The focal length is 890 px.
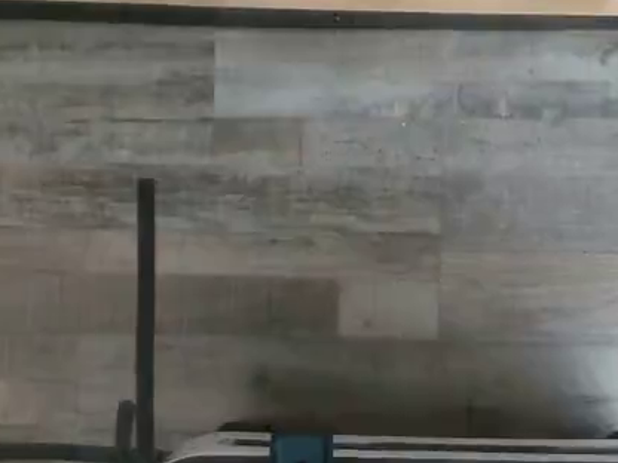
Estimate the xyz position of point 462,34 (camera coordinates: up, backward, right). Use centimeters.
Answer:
(21.1, -96.2, 16.5)

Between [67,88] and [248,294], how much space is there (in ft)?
0.983

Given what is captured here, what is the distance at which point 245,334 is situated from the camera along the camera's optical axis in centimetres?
95.5

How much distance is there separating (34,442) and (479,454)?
545 mm

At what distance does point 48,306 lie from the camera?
0.971m

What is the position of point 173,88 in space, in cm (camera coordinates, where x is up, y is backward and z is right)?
(15.5, -97.7, -14.7)

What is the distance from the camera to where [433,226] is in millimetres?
948

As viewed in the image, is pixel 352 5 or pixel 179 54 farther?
pixel 179 54

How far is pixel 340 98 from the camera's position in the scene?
0.965 meters

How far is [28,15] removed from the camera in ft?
3.229

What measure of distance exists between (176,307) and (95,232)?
0.120m

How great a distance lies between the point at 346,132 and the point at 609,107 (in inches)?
10.94

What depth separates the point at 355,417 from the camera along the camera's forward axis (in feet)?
3.085

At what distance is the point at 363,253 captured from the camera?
3.123 feet

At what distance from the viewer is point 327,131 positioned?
96.3 centimetres

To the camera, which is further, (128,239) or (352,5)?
(128,239)

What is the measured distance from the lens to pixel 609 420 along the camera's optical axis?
3.026ft

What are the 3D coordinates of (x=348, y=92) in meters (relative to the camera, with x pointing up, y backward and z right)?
(0.149, -0.965, 0.042)

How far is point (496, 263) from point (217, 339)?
0.308 metres

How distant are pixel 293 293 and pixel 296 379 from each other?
0.091 meters
